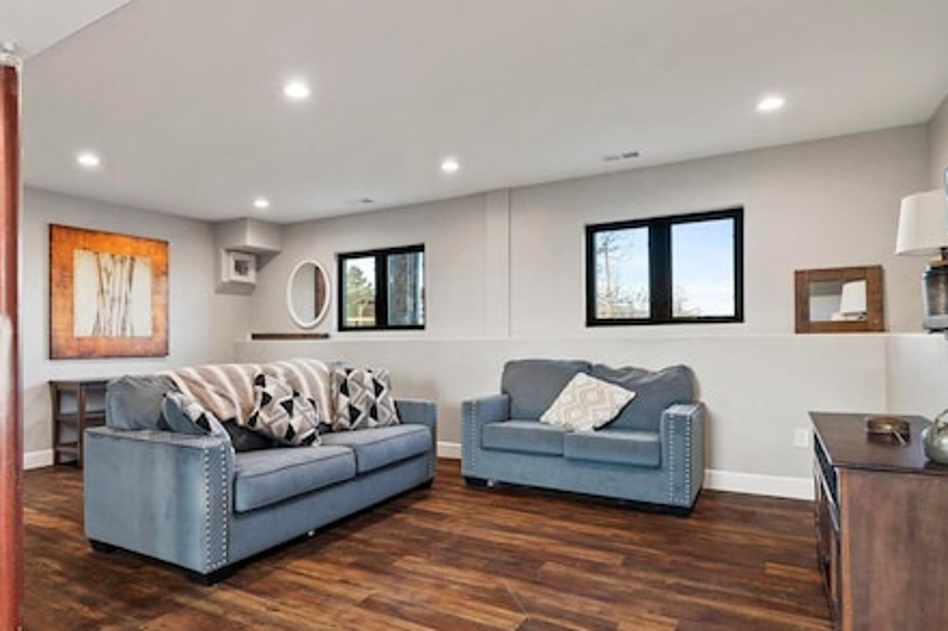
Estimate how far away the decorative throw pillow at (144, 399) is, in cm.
327.9
